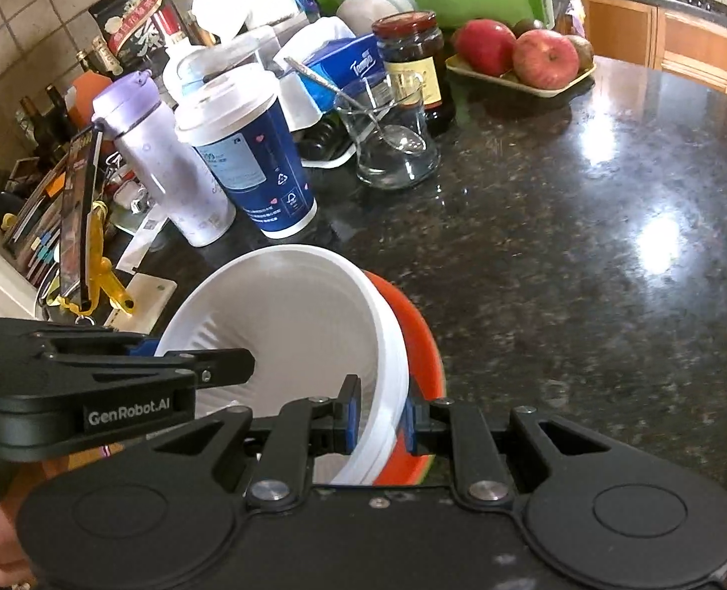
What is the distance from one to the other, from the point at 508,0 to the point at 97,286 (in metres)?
0.695

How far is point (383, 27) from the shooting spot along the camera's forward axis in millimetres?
312

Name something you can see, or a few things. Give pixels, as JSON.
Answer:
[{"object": "orange plate", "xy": [417, 354]}]

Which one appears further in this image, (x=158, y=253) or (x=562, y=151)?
(x=158, y=253)

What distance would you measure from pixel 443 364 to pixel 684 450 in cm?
18.1

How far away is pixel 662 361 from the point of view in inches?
7.55

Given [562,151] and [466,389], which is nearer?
[466,389]

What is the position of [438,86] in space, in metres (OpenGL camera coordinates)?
(0.080, 0.228, -0.356)

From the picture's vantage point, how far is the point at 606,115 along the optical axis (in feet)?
1.117

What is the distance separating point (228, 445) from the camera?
0.073m

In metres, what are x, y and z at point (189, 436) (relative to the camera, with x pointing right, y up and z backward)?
(-0.041, -0.033, -0.076)

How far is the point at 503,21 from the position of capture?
48.6 cm

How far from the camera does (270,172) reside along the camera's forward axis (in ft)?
0.999

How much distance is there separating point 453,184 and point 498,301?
0.451 feet

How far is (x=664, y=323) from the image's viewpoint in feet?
0.670

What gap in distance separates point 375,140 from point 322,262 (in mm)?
220

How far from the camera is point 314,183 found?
15.83 inches

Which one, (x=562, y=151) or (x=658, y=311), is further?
(x=562, y=151)
